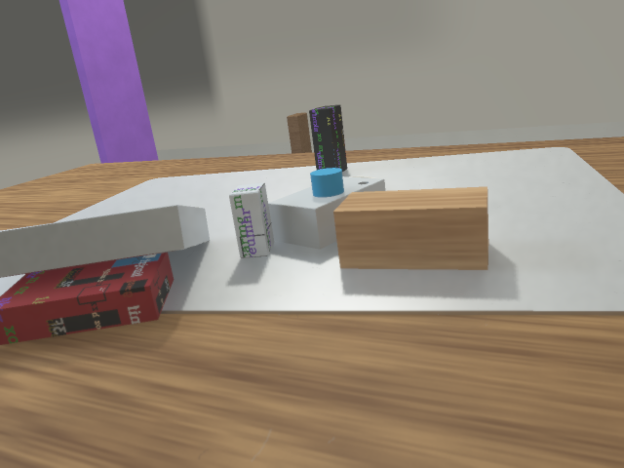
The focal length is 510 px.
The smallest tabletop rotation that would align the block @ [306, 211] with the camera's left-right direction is 48 degrees.
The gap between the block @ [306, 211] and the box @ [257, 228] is 0.4 cm.
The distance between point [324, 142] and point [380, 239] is 32.7 cm.
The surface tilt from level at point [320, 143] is 90 degrees.
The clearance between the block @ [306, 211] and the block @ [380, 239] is 2.0 cm.
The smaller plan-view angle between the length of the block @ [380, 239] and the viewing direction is 69 degrees.
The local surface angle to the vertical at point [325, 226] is 0 degrees.
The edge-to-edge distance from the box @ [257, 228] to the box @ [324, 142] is 24.5 cm.
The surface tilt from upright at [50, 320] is 0 degrees.
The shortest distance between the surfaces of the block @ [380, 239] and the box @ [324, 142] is 26.3 cm.
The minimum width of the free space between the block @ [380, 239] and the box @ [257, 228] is 6.6 cm.
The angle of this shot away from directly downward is 72 degrees.
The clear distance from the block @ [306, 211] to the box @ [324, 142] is 15.8 cm.
